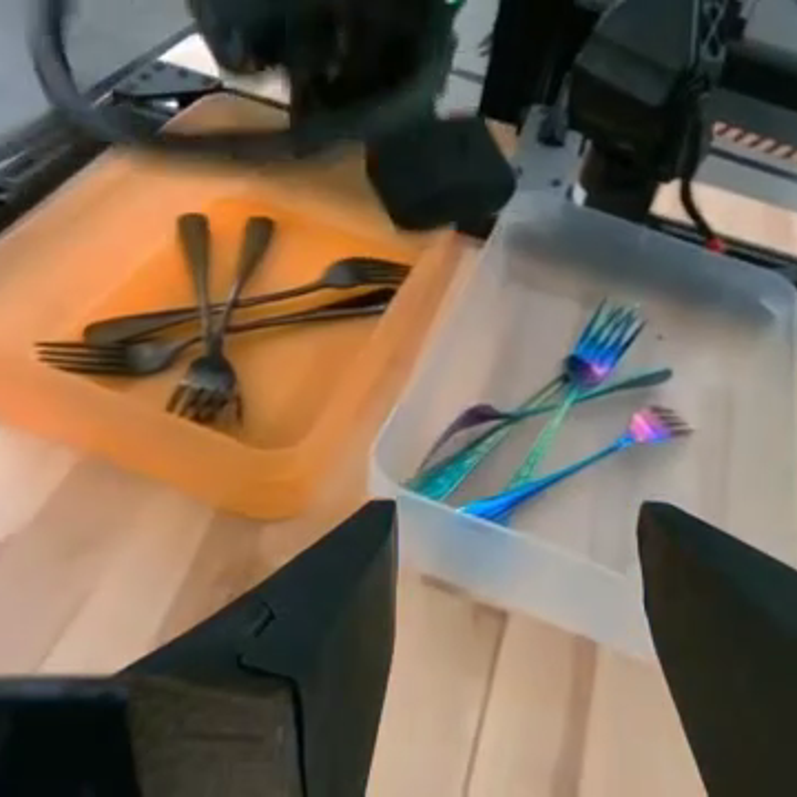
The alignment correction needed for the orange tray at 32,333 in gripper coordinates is 23.1 cm left and 3.6 cm down.
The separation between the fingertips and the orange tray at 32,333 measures 35.2 cm.
